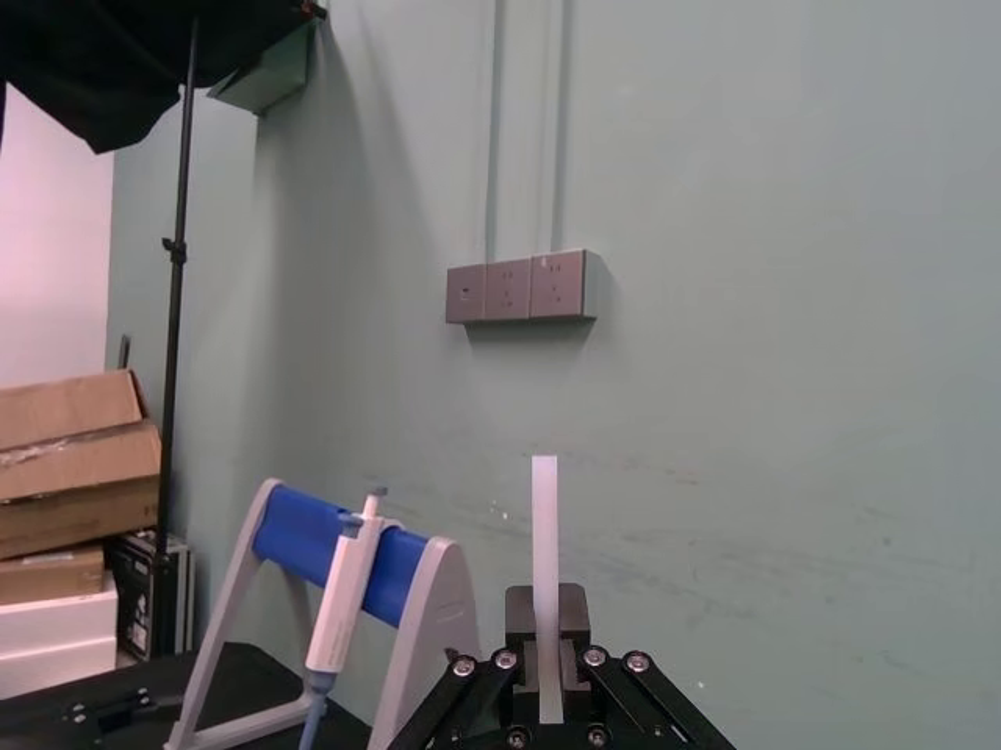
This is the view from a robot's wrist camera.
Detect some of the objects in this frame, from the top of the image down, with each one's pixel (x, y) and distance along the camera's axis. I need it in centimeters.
grey wall socket: [568, 285]; 80.3 cm
cardboard box: [80, 457]; 158.7 cm
black box: [130, 557]; 163.0 cm
blue white pipette stand: [338, 564]; 47.9 cm
cardboard box: [60, 574]; 150.6 cm
white box: [72, 621]; 147.8 cm
white box: [89, 663]; 149.0 cm

